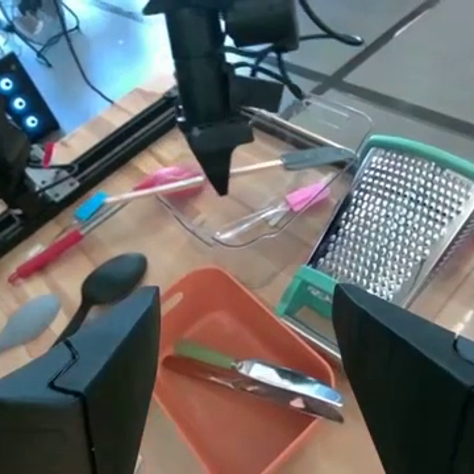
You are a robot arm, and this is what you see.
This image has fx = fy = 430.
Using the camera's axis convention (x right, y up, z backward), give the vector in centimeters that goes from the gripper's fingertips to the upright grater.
(17.4, 1.6, -31.6)
